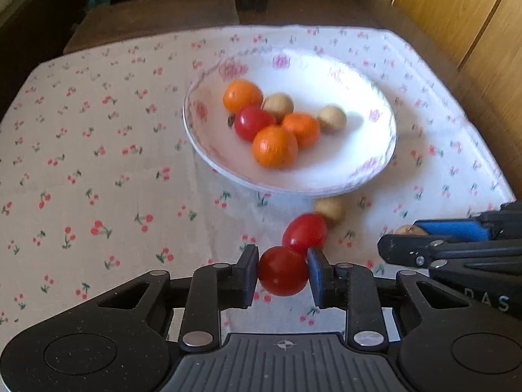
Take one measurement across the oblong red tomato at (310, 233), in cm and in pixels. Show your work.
Actual span: about 2.7 cm
Edges: (288, 224), (324, 240)
Apparent span = sqrt((324 - 288)^2 + (240 - 224)^2) = 39 px
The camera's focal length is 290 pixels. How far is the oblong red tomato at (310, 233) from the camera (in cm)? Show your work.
Distance from the camera = focal length * actual span / apparent span = 290 * 2.7 / 39 = 20.1 cm
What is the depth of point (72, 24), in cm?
48.5
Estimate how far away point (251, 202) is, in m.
0.225
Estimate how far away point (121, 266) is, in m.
0.179
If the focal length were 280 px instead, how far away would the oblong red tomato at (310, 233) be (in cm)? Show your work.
Distance from the camera = focal length * actual span / apparent span = 280 * 2.7 / 39 = 19.4 cm
